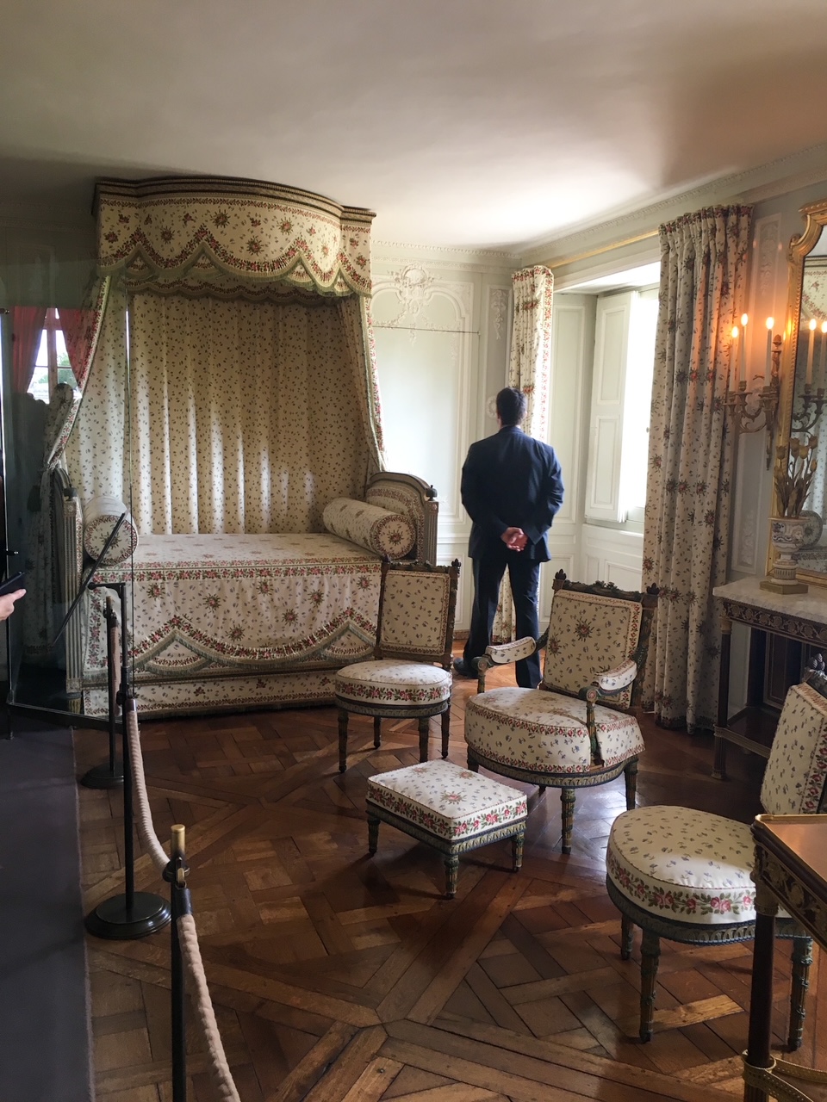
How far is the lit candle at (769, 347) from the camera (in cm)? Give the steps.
Edges: (770, 316), (766, 386)
Real span ≈ 31.7 cm
Apparent span = sqrt((770 - 766)^2 + (386 - 316)^2) = 70 px
Focal length ≈ 890 px
Distance = focal length * real span / apparent span = 890 * 31.7 / 70 = 403.0 cm
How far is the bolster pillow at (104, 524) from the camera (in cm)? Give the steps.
Edges: (108, 495), (108, 566)
Real span ≈ 32.9 cm
Apparent span = 566 - 495 = 71 px
Distance = focal length * real span / apparent span = 890 * 32.9 / 71 = 412.4 cm
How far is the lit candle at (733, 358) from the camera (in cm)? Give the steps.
Edges: (734, 325), (732, 390)
Real span ≈ 31.0 cm
Apparent span = sqrt((734 - 732)^2 + (390 - 325)^2) = 65 px
Distance = focal length * real span / apparent span = 890 * 31.0 / 65 = 424.5 cm
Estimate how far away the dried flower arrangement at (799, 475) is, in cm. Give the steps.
Edges: (803, 433), (794, 517)
Real span ≈ 36.6 cm
Apparent span = sqrt((803 - 794)^2 + (517 - 433)^2) = 84 px
Distance = focal length * real span / apparent span = 890 * 36.6 / 84 = 387.8 cm
